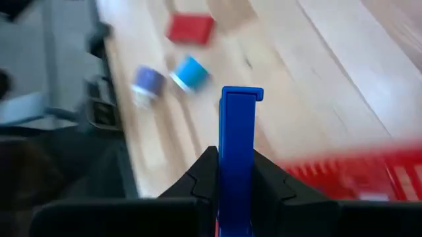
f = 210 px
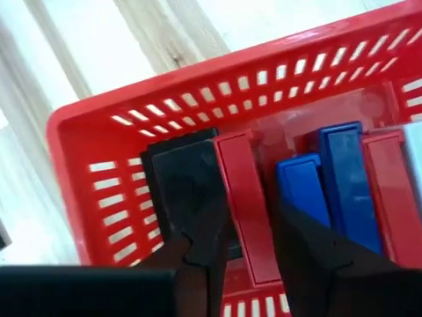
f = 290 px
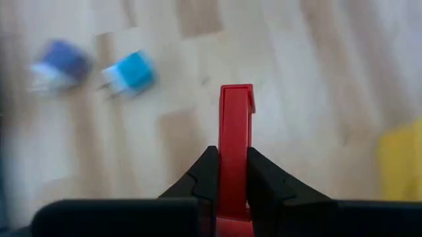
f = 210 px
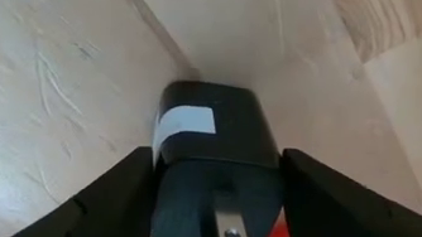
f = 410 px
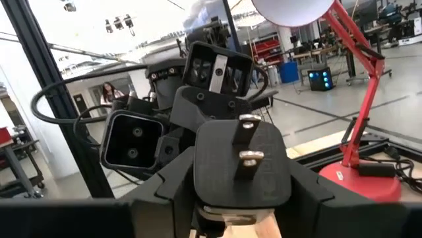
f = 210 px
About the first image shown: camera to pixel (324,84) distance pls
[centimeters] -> 20.8
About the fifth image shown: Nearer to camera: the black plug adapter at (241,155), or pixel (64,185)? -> black plug adapter at (241,155)
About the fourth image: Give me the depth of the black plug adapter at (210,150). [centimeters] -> 9.7
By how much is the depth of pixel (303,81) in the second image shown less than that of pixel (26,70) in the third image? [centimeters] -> 9.7
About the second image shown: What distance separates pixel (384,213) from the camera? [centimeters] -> 10.2
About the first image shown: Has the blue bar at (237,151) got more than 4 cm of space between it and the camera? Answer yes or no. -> yes
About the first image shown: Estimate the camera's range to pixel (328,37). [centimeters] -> 21.5
